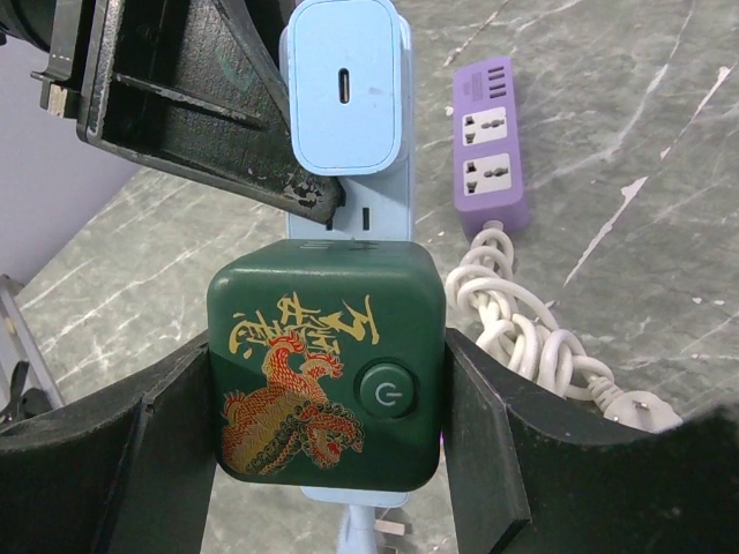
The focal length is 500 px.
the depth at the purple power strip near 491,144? 38.0 centimetres
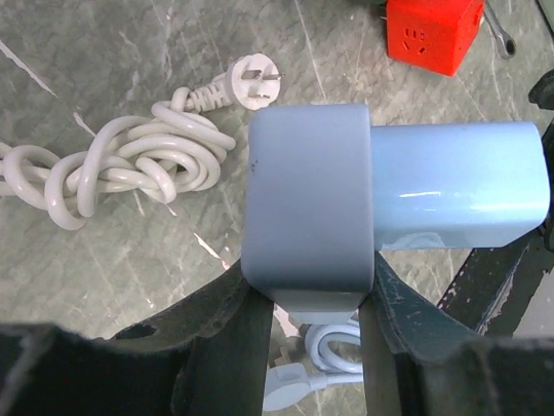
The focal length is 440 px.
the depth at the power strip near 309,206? 9.1 centimetres
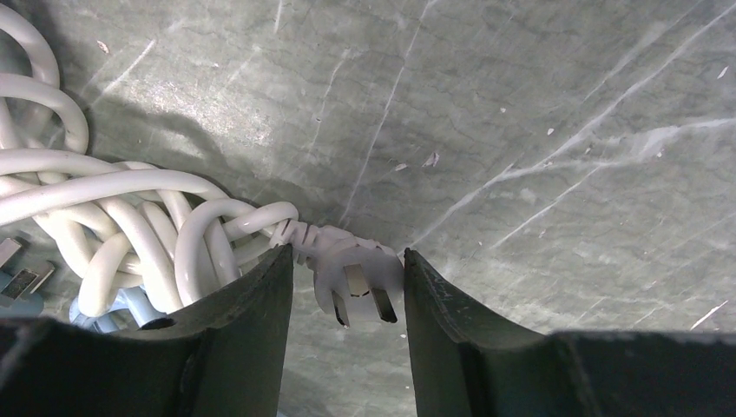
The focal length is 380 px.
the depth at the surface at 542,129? 15.2 centimetres
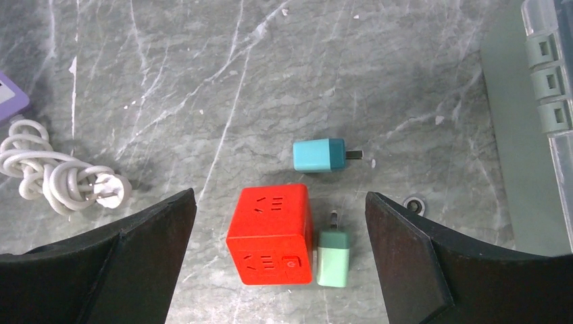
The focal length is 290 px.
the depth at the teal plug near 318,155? 25.2 centimetres
